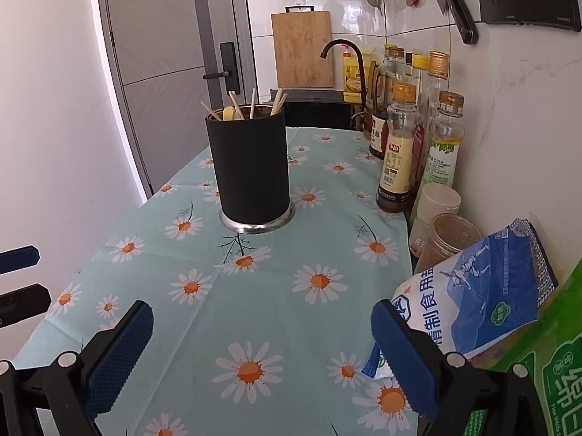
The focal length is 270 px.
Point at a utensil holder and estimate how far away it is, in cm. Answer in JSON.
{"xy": [249, 150], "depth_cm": 32.7}
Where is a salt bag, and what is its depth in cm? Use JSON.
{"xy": [475, 297], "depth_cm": 15.3}
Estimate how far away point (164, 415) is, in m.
0.20
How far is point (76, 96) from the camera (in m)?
1.17
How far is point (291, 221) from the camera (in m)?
0.41
